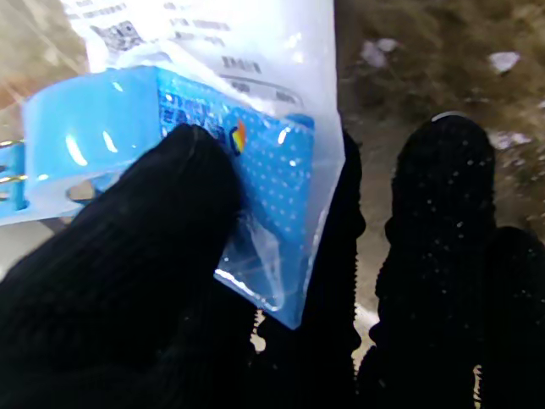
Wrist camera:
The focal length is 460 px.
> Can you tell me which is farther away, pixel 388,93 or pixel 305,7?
Pixel 388,93, I'd say.
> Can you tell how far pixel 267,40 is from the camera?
Estimated at 9.2cm.
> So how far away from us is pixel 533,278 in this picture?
10.8cm, roughly.
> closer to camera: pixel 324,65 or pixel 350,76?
pixel 324,65
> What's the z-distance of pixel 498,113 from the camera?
About 10.3cm from the camera.
